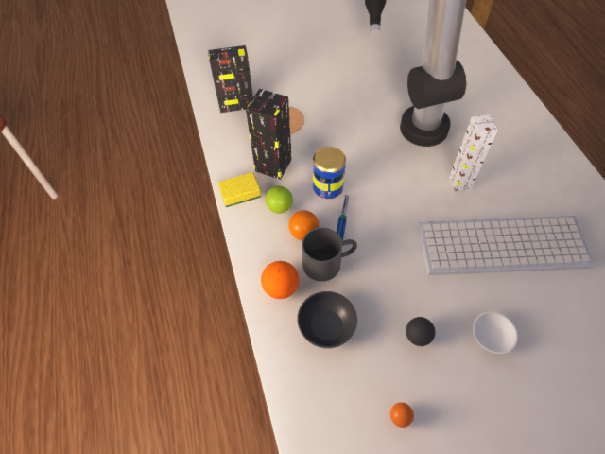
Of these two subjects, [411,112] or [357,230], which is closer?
[357,230]

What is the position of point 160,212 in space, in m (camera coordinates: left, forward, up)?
(0.609, 2.092, 0.063)

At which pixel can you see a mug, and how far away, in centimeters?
(323, 250), 108.9 centimeters

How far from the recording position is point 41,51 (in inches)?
105.69

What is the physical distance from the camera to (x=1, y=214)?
82.71 inches

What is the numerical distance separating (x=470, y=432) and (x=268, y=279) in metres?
0.467

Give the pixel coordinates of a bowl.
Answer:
[494, 332]

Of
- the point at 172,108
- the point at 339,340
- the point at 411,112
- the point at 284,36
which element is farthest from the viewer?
the point at 172,108

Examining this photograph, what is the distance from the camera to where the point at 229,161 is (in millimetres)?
1237

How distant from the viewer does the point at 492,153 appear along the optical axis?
1237 millimetres

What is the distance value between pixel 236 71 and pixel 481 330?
2.727ft

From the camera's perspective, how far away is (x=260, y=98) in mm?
1056

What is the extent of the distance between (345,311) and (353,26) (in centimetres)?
96.0

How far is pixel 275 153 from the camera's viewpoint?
1125mm

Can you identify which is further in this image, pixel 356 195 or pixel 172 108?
pixel 172 108

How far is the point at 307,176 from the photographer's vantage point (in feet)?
3.960

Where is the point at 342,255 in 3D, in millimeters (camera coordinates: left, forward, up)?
(-87, 1058, -62)

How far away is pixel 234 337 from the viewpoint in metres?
1.788

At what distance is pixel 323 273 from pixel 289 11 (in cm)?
96.5
